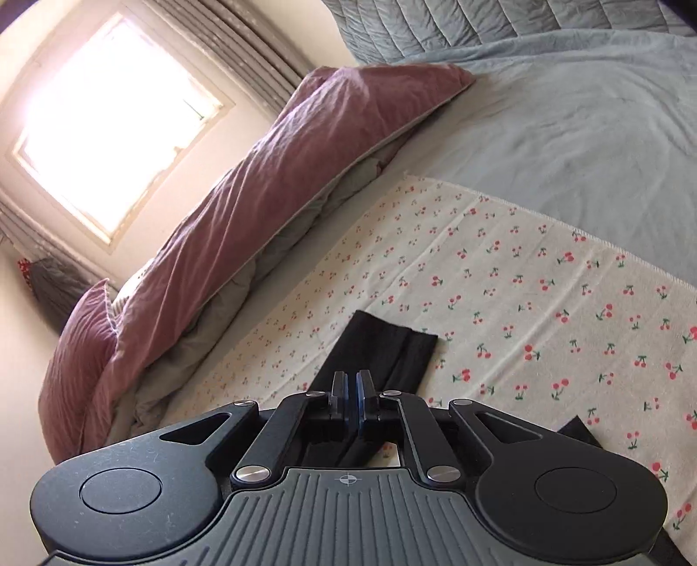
Any idea how far the cherry-print sheet at (545,305) is from the surface at (98,299)? Answer: 103.5 centimetres.
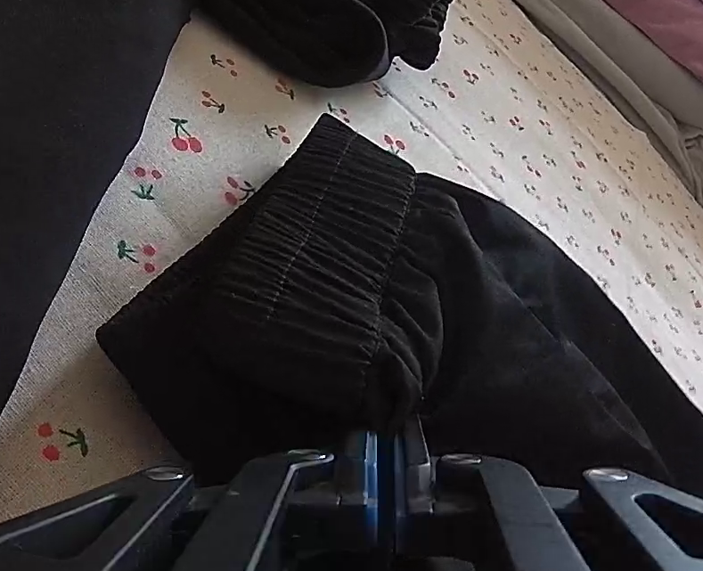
Any idea how far the surface at (208,452) is from the elastic waistband at (330,252)? Answer: 5.8 centimetres.
